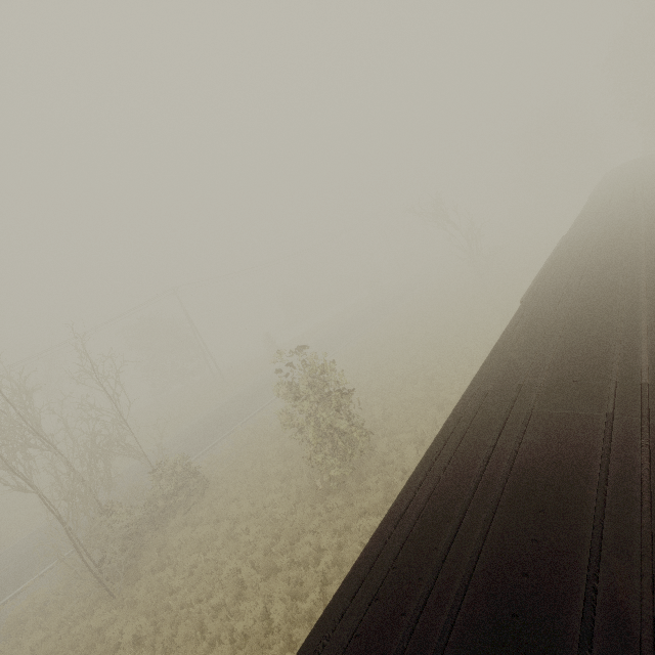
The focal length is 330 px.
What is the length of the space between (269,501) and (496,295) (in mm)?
22847

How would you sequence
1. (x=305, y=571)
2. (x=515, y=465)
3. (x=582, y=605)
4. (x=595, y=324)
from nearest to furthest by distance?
1. (x=582, y=605)
2. (x=515, y=465)
3. (x=595, y=324)
4. (x=305, y=571)

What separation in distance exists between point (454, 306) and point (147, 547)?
2660 cm

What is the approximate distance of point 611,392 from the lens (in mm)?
4176

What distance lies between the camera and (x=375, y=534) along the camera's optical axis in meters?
3.97

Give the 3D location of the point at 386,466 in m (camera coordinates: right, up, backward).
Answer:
(2.24, -5.29, -12.49)

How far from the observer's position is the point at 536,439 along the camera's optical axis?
3998 millimetres

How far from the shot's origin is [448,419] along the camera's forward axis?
18.0 ft

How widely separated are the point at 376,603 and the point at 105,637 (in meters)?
12.8

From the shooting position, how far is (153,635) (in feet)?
34.3

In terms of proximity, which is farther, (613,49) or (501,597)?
(613,49)

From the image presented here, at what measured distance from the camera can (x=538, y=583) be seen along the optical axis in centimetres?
262

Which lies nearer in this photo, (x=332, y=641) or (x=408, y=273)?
(x=332, y=641)

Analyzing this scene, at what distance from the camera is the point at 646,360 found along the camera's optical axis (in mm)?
4512

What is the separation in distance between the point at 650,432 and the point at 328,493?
11996mm

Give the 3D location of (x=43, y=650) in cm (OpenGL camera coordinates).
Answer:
(-971, -1104, -1120)

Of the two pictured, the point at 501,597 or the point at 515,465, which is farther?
the point at 515,465

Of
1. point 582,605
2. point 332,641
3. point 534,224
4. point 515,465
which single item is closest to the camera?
point 582,605
